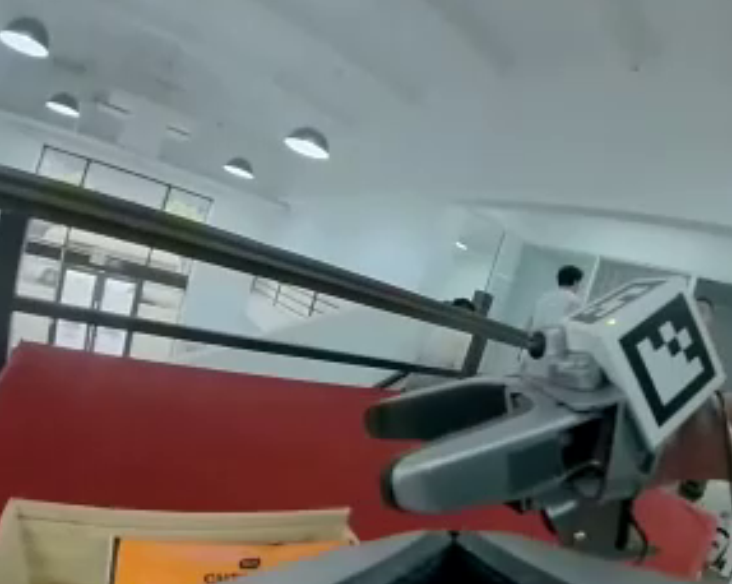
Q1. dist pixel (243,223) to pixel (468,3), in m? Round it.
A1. Estimated: 5.35 meters.

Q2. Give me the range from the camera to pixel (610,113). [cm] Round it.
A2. Close to 273 centimeters.

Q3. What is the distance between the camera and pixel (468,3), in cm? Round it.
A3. I'd say 302 centimeters.

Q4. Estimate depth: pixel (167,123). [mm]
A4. Close to 5967 millimeters.

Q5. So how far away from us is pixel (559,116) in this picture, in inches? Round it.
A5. 124 inches or so.

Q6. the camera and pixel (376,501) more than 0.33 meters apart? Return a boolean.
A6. true

